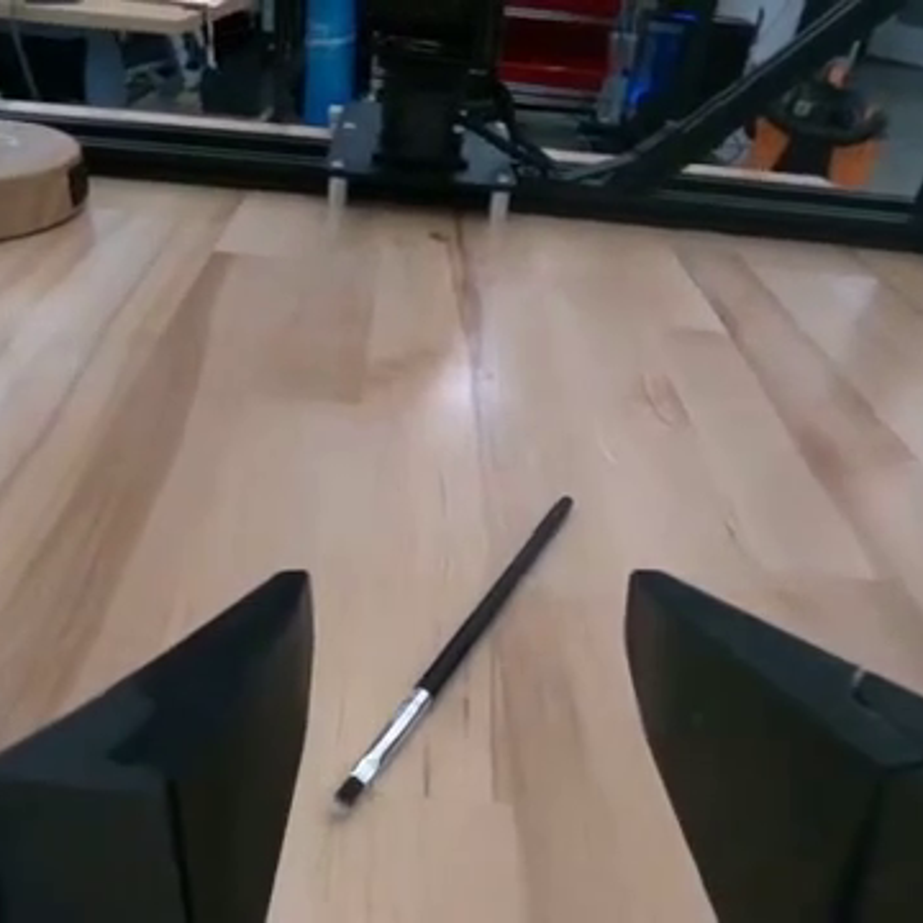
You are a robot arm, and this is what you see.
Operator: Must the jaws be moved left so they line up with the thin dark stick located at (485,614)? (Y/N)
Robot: N
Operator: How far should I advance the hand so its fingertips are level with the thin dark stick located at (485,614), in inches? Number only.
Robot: 4.6
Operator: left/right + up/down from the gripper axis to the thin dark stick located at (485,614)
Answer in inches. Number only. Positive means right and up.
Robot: (0.6, -2.6)
